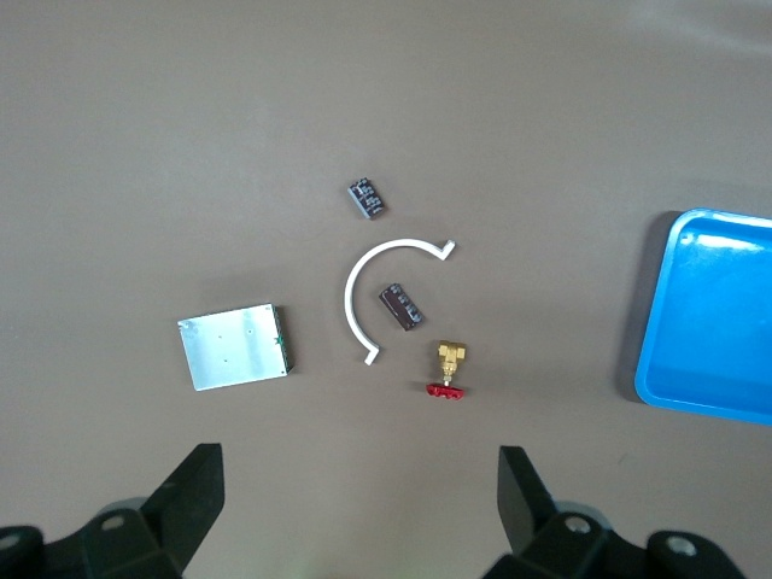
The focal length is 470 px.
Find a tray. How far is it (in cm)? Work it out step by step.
Position in the image: (706, 355)
Edge pixels: (701, 412), (734, 214)
Apparent size = √((734 - 701)² + (412 - 214)²) = 201 px
Physical size ≈ 26.1 cm
Distance from the camera = focal length · physical size / apparent size = 470 · 26.1 / 201 = 61.0 cm
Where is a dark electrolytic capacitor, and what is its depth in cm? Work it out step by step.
Position in the image: (395, 298)
Edge pixels: (387, 288), (416, 324)
Apparent size = √((416 - 387)² + (324 - 288)²) = 46 px
Physical size ≈ 6.1 cm
Distance from the camera = focal length · physical size / apparent size = 470 · 6.1 / 46 = 62.3 cm
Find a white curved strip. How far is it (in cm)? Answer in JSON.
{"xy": [440, 253], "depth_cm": 61.0}
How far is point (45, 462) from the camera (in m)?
0.687
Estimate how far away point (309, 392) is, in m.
0.662
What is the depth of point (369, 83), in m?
0.607
